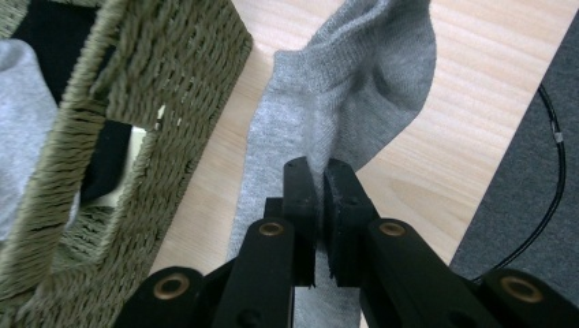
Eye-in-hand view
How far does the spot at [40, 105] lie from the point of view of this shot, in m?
Roughly 0.203 metres.
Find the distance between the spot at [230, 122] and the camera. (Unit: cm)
Roughly 22.7 centimetres.
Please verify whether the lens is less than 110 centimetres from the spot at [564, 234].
Yes.
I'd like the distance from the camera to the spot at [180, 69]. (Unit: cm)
Roughly 16.0 centimetres.
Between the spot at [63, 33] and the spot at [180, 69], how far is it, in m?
Roughly 0.129 metres.
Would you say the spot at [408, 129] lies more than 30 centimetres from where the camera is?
No.
